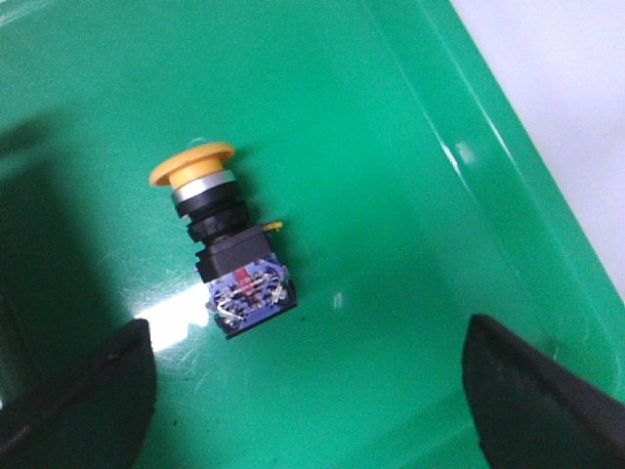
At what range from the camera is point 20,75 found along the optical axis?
231mm

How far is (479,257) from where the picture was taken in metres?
0.24

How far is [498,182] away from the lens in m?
0.22

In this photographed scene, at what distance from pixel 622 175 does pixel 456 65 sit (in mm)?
107

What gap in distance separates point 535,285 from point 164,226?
17.8cm

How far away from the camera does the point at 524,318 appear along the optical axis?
235mm

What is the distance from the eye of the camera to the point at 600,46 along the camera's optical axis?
25.5 cm

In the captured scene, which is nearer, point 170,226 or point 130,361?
point 130,361

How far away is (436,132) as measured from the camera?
0.800 ft

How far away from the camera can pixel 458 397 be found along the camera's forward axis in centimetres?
22.9

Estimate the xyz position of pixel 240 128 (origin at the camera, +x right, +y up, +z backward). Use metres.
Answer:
(-0.034, 0.047, -0.238)

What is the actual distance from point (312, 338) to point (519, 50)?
182 millimetres

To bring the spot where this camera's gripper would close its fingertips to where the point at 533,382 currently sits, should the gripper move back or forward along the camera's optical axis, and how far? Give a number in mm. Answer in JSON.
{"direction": "back", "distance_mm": 32}

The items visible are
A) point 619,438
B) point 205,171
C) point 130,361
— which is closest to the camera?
point 619,438

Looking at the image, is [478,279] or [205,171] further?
[478,279]

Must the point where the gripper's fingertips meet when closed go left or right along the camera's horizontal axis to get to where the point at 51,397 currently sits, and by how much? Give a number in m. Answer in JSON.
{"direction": "left", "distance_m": 0.045}

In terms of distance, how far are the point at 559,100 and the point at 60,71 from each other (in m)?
0.25

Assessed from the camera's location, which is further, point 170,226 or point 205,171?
point 170,226

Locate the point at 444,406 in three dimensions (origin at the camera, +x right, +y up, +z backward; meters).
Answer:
(0.064, -0.086, -0.228)

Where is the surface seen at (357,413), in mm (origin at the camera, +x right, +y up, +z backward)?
(23, -89, -227)

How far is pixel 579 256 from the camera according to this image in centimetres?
20.7

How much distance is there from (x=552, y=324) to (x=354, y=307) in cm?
9.4

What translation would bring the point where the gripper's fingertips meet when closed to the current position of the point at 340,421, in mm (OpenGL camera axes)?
(11, -61, -109)

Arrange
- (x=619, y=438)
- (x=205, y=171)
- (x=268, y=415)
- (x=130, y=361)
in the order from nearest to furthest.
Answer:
(x=619, y=438)
(x=130, y=361)
(x=205, y=171)
(x=268, y=415)

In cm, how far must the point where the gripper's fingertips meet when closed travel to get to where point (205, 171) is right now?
11.3

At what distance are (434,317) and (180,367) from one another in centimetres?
12.2

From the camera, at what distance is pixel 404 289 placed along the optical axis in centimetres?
23.4
